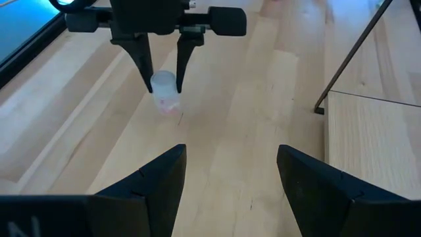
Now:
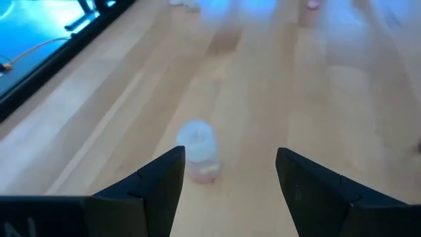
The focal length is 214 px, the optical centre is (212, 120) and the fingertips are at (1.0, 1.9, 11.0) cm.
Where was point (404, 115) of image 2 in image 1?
[313, 89]
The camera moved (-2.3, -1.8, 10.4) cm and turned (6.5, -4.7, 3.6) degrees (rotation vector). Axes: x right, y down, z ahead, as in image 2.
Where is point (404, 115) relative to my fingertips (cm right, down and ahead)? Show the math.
Match in image 1: (313, 89)
Lens distortion: small
Corrected for the turn = (313, 89) rotated by (-6.5, 4.7, -3.6) degrees = (333, 106)
Disparity in x = 333 - 404 = -71 px
Pixels from centre = 333 - 212 = 121 px
Depth = (focal length * move right - pixels from centre * move ahead) / disparity = (214 * (-2.3) - 121 * 10.4) / (-71) = (-492.2 - 1258.4) / (-71) = -1750.6 / (-71) = 24.7 cm
Right of the camera ≈ 22.6 cm
Down from the camera ≈ -0.6 cm
From the fingertips = (right, down, depth) - fingertips = (22.6, -0.6, 24.7) - (1.0, 1.9, 11.0) = (21.6, -2.5, 13.7) cm
Between the fingers? no
